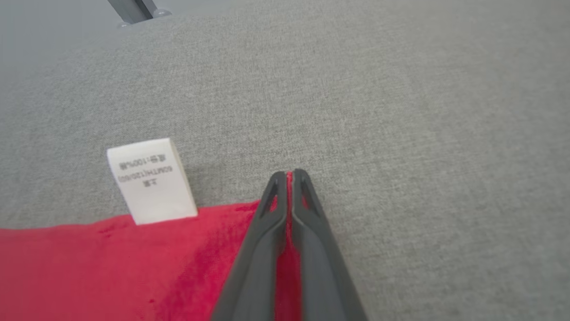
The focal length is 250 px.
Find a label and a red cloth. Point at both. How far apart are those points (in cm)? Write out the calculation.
Label: pixel (145, 163), depth ≈ 8.6 cm
Red cloth: pixel (108, 270), depth ≈ 9.5 cm
Gap across the image ≈ 4.6 cm
Depth gap = 9.5 - 8.6 = 0.9 cm
Straight-line distance = √(gap across the image² + depth gap²) = √(4.6² + 0.9²) = 4.7 cm
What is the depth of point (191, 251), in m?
0.09
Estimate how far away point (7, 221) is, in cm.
12.0
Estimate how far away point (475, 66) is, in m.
0.12
